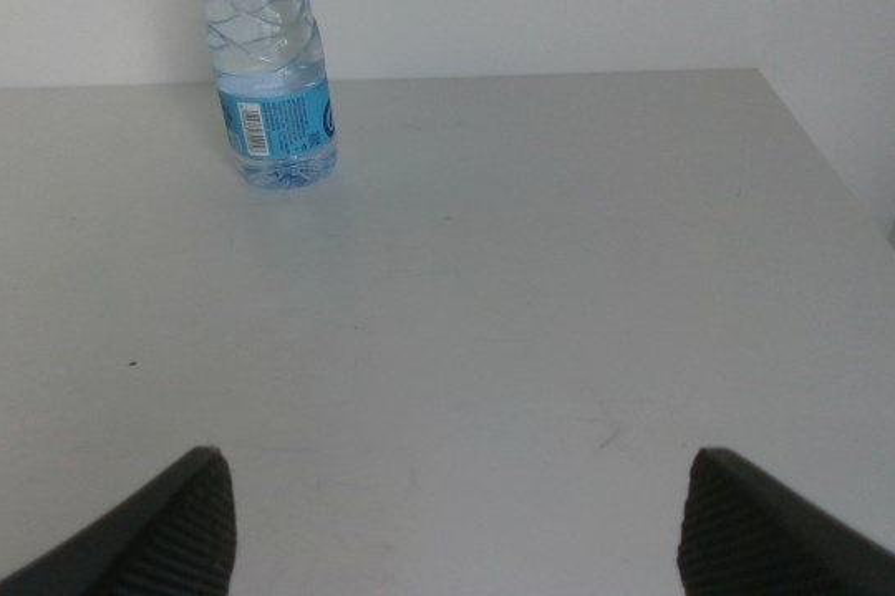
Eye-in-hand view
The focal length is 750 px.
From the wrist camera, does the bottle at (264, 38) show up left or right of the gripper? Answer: left
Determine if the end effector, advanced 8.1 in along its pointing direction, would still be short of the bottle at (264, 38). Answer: yes
